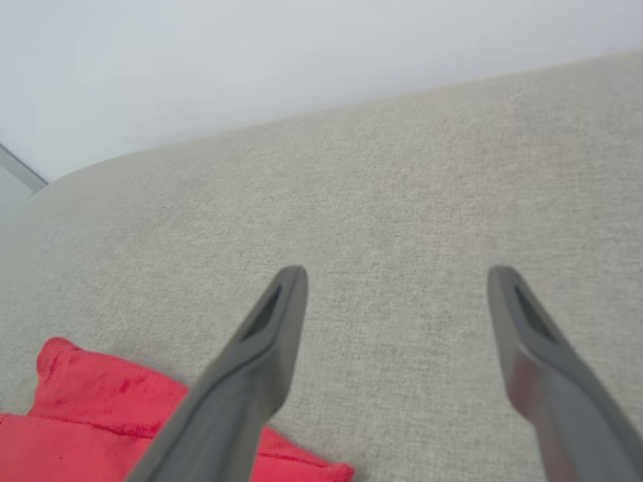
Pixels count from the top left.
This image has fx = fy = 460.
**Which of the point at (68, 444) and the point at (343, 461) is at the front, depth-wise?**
The point at (343, 461).

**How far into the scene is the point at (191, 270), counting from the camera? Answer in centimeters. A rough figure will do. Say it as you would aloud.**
Thirty-five centimetres.

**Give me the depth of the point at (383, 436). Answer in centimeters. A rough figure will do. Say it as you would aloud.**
Twenty centimetres.

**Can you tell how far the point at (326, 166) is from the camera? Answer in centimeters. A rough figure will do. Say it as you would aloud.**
Thirty-seven centimetres.

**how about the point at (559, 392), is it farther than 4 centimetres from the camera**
Yep.

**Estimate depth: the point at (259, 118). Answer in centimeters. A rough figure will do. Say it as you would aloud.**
Seventy centimetres.

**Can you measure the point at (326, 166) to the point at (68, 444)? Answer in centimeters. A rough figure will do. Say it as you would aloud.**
Twenty-four centimetres.

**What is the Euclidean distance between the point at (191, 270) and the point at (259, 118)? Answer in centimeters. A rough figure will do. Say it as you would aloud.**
Forty-one centimetres.

